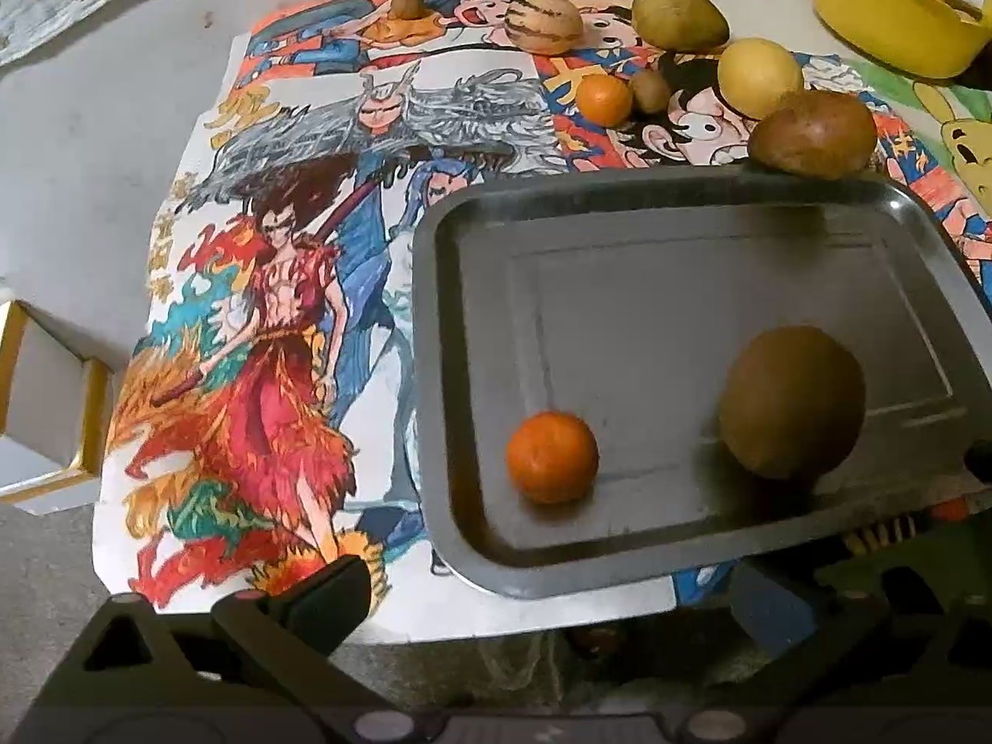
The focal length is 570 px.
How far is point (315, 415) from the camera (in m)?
0.238
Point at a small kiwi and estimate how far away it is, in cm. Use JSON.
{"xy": [648, 91], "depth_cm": 30.0}
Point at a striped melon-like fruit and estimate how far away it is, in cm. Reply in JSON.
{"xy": [543, 23], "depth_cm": 31.0}
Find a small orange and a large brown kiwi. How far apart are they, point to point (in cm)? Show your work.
Small orange: pixel (551, 457), depth ≈ 19.8 cm
Large brown kiwi: pixel (791, 401), depth ≈ 18.5 cm
Difference across the image ≈ 8.6 cm
Depth difference = 19.8 - 18.5 = 1.3 cm
Total distance = sqrt(difference across the image^2 + depth difference^2) = sqrt(8.6^2 + 1.3^2) = 8.7 cm
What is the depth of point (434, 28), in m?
0.367
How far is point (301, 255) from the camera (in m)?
0.268
